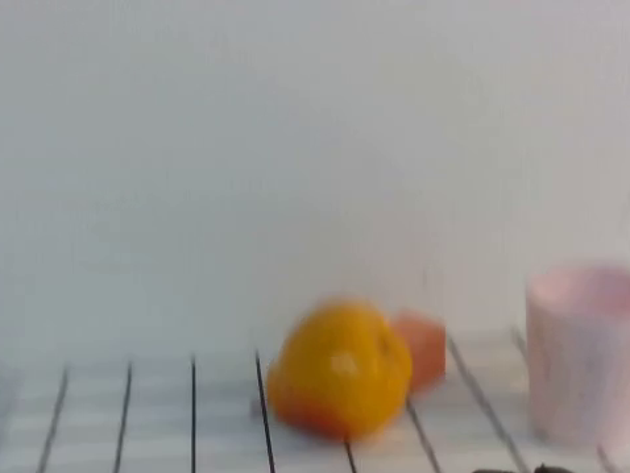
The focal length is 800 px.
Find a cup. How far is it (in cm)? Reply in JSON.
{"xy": [583, 351], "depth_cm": 46.2}
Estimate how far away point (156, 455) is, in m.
0.518
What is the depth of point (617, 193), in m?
0.589
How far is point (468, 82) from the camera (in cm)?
54.3
